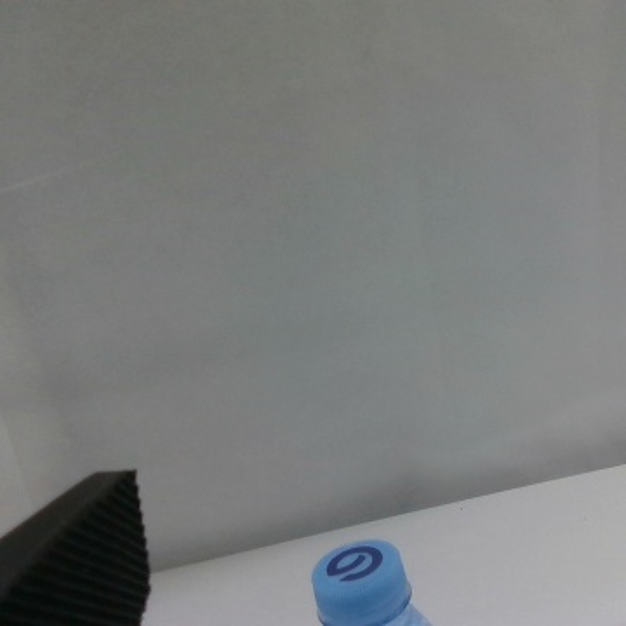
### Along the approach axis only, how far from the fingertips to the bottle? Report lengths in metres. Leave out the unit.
0.114

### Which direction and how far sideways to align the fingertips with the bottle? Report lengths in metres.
left by 0.007

